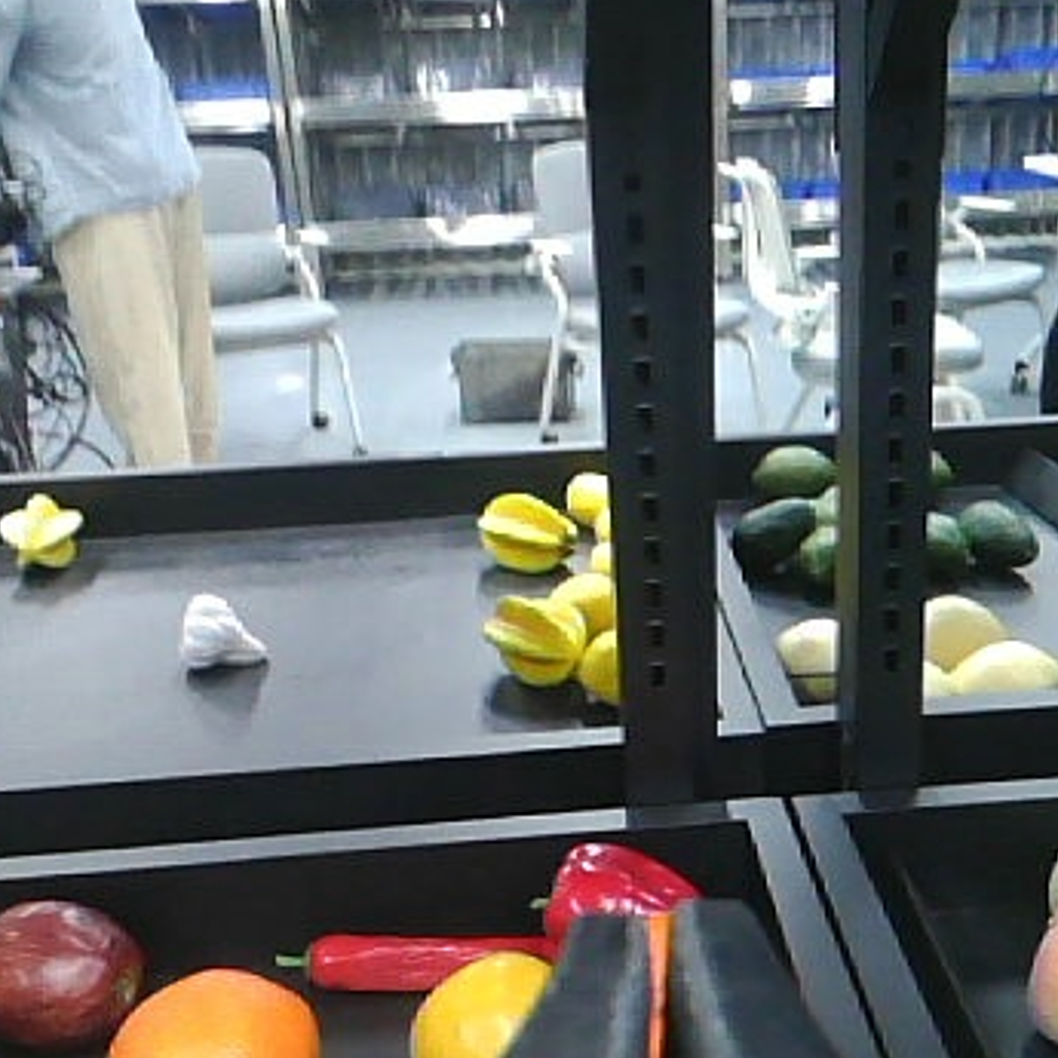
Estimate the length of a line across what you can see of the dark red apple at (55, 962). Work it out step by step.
Physical size ≈ 7.3 cm
Endpoints: (55, 900), (55, 1047)
Apparent size = 1047 − 900 = 147 px
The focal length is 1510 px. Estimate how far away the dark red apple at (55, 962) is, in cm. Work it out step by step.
Distance = focal length × physical size / apparent size = 1510 × 7.3 / 147 = 75.0 cm
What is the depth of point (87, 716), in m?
1.179
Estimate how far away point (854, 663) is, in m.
0.863
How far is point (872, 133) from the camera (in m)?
0.649
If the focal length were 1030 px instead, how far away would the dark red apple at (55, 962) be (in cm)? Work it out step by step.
Distance = focal length × physical size / apparent size = 1030 × 7.3 / 147 = 51.1 cm
